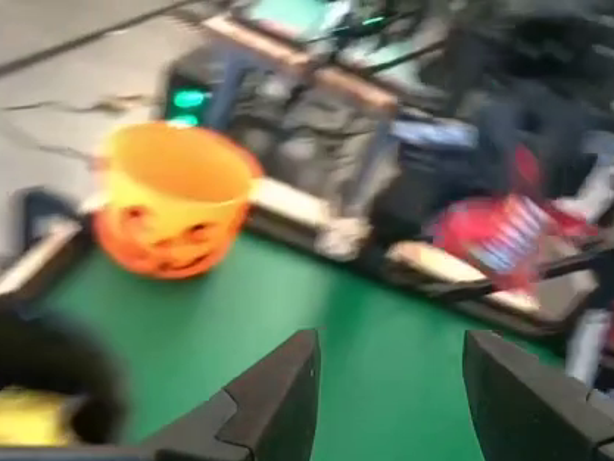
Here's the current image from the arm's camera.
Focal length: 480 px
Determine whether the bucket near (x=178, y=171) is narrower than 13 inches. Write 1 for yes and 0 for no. 1
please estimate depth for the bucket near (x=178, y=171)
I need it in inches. 24.5 inches
